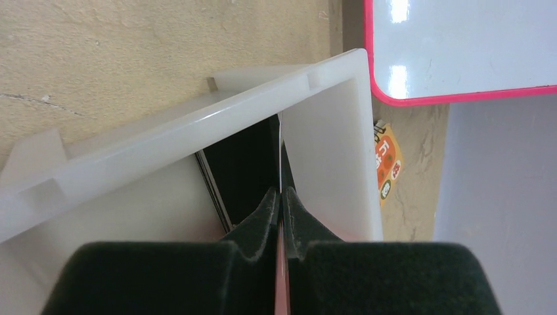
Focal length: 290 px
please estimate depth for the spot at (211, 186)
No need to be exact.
Depth: 7 in.
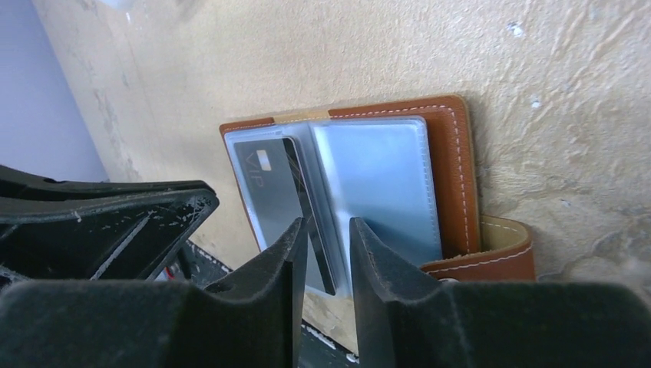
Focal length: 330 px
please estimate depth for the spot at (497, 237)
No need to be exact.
Depth: 4 in.
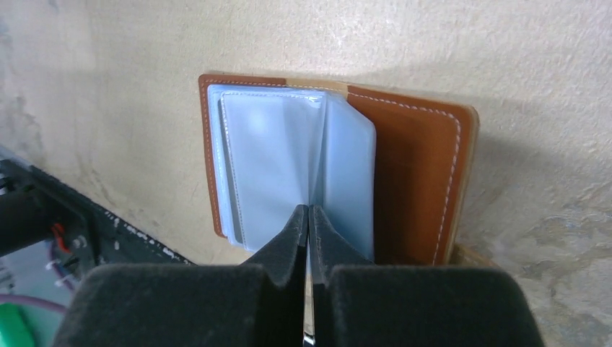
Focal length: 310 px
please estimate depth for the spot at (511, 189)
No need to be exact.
Depth: 5 in.
